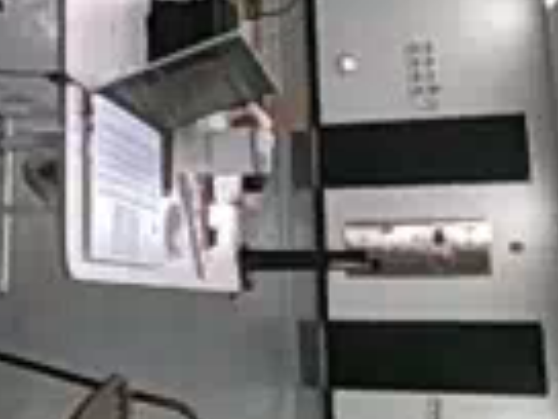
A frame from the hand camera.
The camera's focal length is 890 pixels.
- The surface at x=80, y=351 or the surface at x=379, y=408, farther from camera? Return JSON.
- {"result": "surface at x=379, y=408"}
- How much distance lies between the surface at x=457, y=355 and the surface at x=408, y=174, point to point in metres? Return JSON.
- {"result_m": 1.69}
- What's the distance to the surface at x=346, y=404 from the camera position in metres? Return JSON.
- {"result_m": 8.90}
